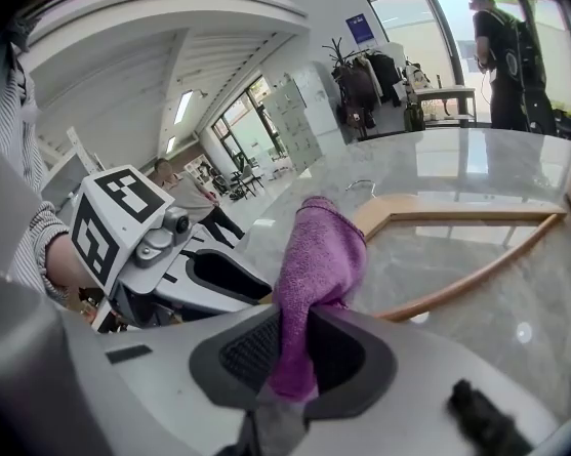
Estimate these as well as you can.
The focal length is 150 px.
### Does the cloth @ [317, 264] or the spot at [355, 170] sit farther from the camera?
the spot at [355, 170]

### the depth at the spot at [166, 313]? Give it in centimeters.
about 11.7 cm

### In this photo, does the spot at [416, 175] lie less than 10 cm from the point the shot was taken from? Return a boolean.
false

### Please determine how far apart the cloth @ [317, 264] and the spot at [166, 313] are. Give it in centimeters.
about 14.6 cm

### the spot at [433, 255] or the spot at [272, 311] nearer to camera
the spot at [272, 311]

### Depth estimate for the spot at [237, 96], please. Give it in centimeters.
about 357.5 cm

